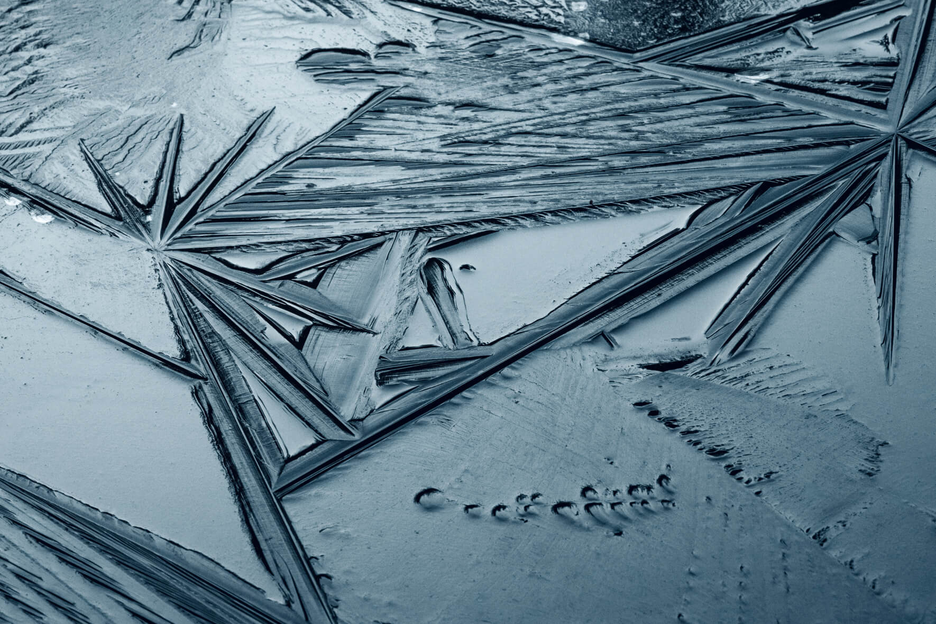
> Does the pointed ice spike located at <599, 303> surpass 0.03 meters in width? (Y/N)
N
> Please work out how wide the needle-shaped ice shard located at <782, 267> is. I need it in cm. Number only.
1.0
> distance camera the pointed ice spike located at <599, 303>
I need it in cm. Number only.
23.9
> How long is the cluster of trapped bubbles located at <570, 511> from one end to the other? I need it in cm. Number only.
6.5
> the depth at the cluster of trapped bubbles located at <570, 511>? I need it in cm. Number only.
20.6
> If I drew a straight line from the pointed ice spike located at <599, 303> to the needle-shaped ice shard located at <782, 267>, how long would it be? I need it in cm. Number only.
5.6
